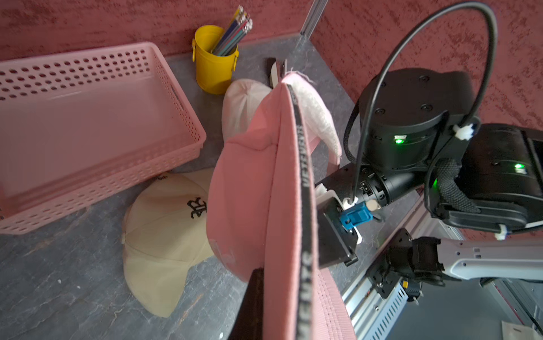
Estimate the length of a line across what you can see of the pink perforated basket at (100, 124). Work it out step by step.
Real span ≈ 26.8 cm
Opposite edges: (84, 50), (104, 197)
Span in the image = √((104 − 84)² + (197 − 50)²) = 148 px
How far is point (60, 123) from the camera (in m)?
0.38
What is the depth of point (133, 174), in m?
0.34
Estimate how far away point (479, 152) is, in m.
0.18
